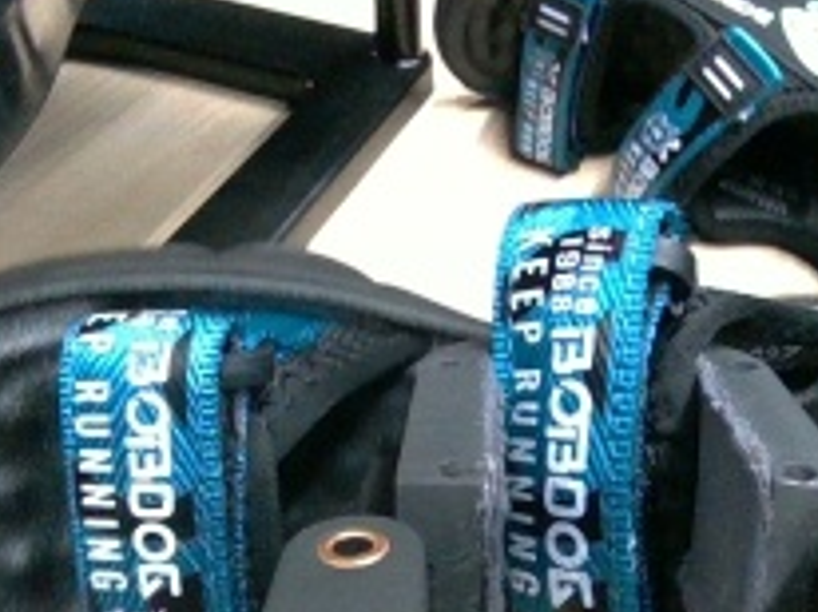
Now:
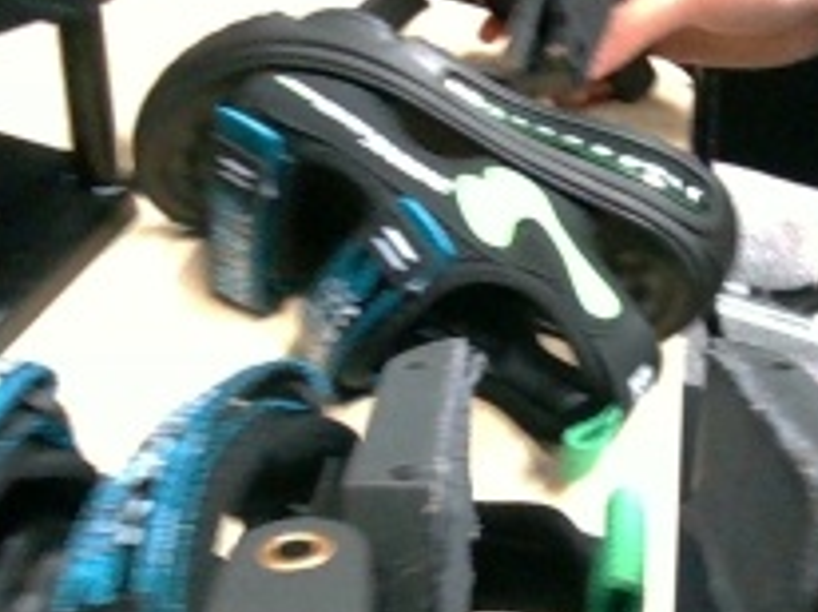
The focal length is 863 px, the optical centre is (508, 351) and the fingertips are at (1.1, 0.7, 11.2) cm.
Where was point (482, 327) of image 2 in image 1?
[780, 182]
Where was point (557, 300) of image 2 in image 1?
out of view
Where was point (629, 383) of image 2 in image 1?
out of view
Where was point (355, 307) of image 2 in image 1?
[678, 141]
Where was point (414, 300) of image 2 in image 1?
[737, 131]
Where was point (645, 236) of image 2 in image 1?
out of view
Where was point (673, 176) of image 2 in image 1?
out of view
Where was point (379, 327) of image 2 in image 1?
[699, 160]
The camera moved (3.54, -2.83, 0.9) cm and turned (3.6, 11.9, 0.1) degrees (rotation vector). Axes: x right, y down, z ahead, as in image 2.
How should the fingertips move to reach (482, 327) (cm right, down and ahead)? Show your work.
In image 1: (780, 182)
Lens distortion: small
Without the rotation = (780, 182) rotated by (-3.6, -11.9, -0.1) degrees = (591, 243)
Parallax in x = 591 - 482 = 109 px
Pixels from centre = 591 - 508 = 83 px
Depth = (focal length * move right - pixels from centre * move ahead) / parallax = (863 * 3.54 - 83 * 0.9) / 109 = (3055.02 - 74.7) / 109 = 2980.32 / 109 = 27.3 cm
Right of the camera = (x - centre x) * depth / focal length = (482 - 508) * 27.3 / 863 = -0.8 cm
Down from the camera = (y - centre y) * depth / focal length = (327 - 351) * 27.3 / 863 = -0.8 cm
From the fingertips = (right, down, depth) - fingertips = (-0.8, -0.8, 27.3) - (1.1, 0.7, 11.2) = (-1.9, -1.5, 16.1) cm
Would the fingertips close on that exact spot? no
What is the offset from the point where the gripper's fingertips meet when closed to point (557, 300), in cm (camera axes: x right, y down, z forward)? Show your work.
In image 1: out of view, so can't triangulate
Depth by eye: about 22.4 cm
Right of the camera = (x - centre x) * depth / focal length = (557 - 508) * 22.4 / 863 = 1.3 cm
Down from the camera = (y - centre y) * depth / focal length = (300 - 351) * 22.4 / 863 = -1.3 cm
From the fingertips = (right, down, depth) - fingertips = (1.3, -1.3, 22.4) - (1.1, 0.7, 11.2) = (0.2, -2.0, 11.2) cm
Would the fingertips close on that exact spot? no
